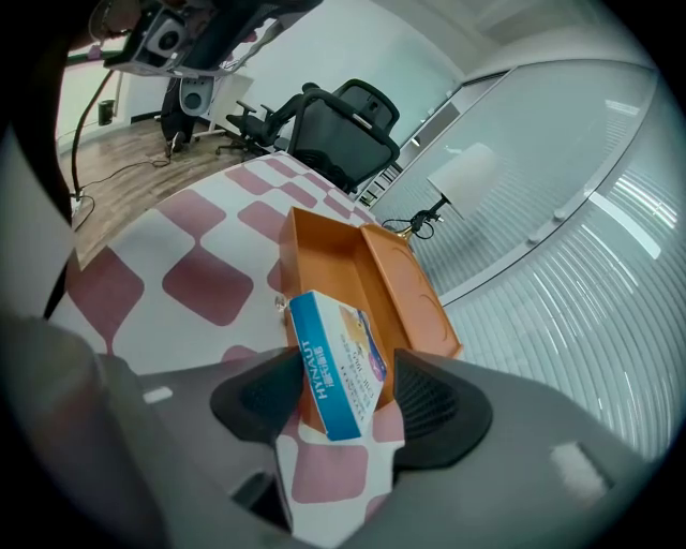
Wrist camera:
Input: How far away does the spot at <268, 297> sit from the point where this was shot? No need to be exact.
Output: about 17cm
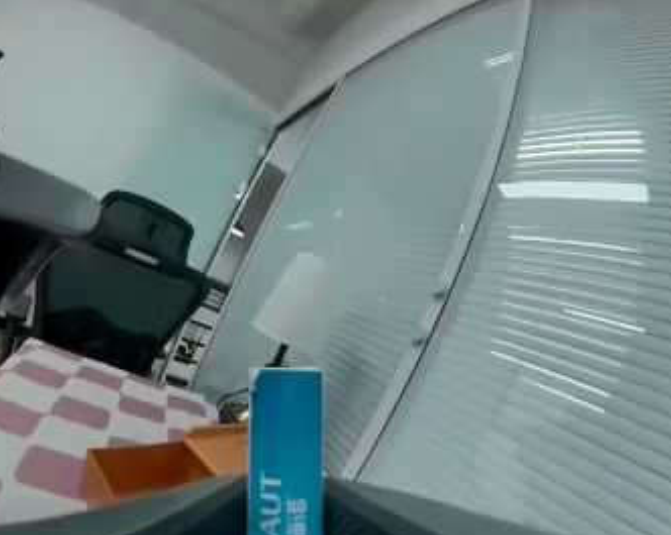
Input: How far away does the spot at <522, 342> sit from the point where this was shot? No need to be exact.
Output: about 43cm
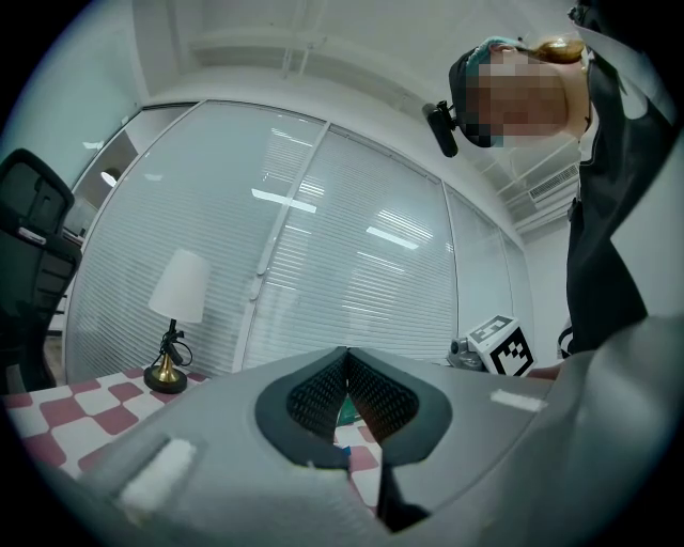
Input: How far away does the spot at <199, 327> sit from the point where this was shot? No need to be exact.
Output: about 46cm
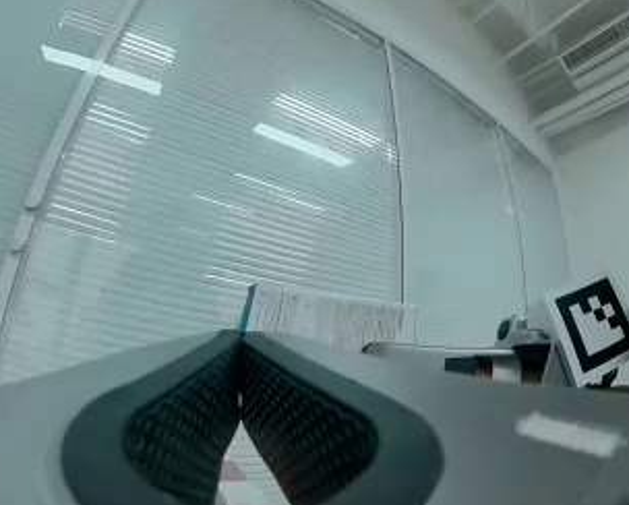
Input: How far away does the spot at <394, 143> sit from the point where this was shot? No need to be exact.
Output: about 120cm
